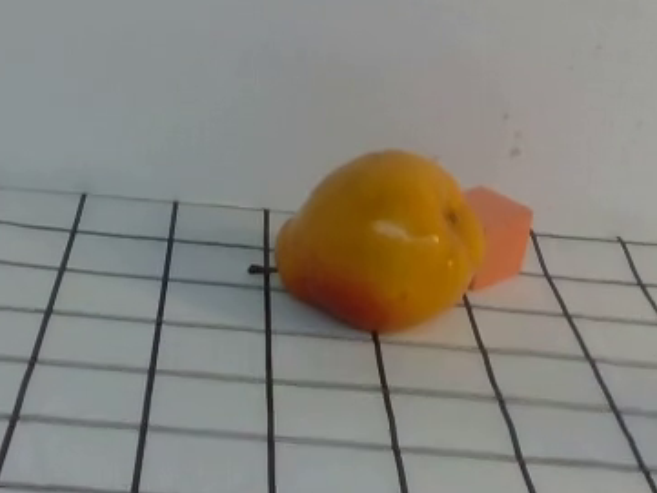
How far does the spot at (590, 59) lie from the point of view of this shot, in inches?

22.5 in

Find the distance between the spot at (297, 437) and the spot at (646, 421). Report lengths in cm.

15.0 cm

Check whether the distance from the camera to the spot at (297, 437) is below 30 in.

yes

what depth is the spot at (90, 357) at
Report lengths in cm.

44.2 cm

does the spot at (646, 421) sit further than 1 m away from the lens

no

